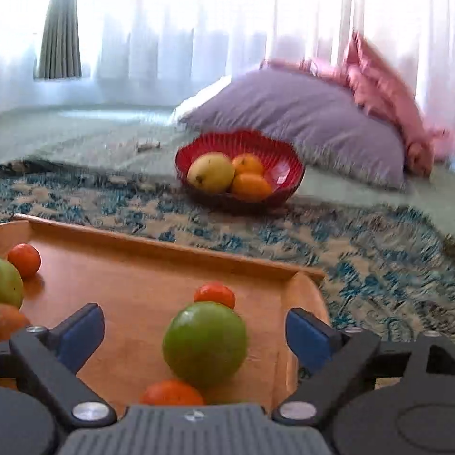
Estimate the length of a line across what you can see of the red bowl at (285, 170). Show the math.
Real span ≈ 21.1 cm
Edge pixels: (177, 171), (304, 171)
Apparent span = 304 - 177 = 127 px
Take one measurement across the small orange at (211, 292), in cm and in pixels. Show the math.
Real span ≈ 3.4 cm
Edge pixels: (195, 290), (235, 297)
Apparent span = √((235 - 195)² + (297 - 290)²) = 41 px
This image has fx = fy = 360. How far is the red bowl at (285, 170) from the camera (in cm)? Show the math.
Depth = focal length · real span / apparent span = 360 · 21.1 / 127 = 59.8 cm
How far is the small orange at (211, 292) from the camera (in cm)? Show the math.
Depth = focal length · real span / apparent span = 360 · 3.4 / 41 = 29.9 cm
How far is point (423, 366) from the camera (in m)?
0.065
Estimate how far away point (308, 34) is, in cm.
136.5
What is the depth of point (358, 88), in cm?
92.3
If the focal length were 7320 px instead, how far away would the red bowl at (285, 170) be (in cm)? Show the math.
Depth = focal length · real span / apparent span = 7320 · 21.1 / 127 = 1216.2 cm
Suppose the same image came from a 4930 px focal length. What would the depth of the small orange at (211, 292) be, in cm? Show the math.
Depth = focal length · real span / apparent span = 4930 · 3.4 / 41 = 408.8 cm
